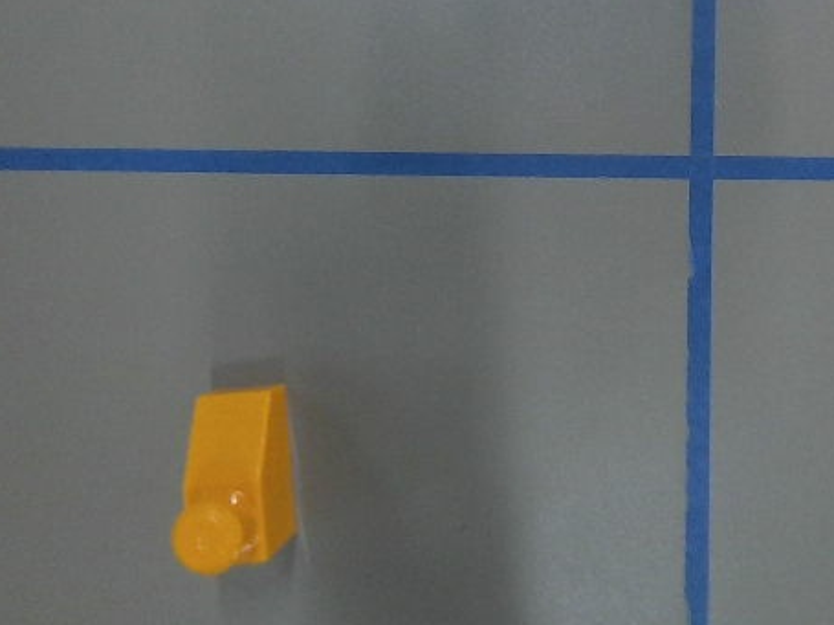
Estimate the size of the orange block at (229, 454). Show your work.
Actual span: about 6.7 cm
Endpoints: (225, 390), (236, 562)
Span in the image = sqrt((236 - 225)^2 + (562 - 390)^2) = 172 px
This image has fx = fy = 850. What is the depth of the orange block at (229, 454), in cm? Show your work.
Depth = focal length * actual span / span in the image = 850 * 6.7 / 172 = 33.1 cm
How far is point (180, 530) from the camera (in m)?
0.306
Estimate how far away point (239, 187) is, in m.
0.363
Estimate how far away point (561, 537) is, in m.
0.353
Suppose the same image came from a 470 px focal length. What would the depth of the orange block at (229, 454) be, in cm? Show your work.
Depth = focal length * actual span / span in the image = 470 * 6.7 / 172 = 18.3 cm
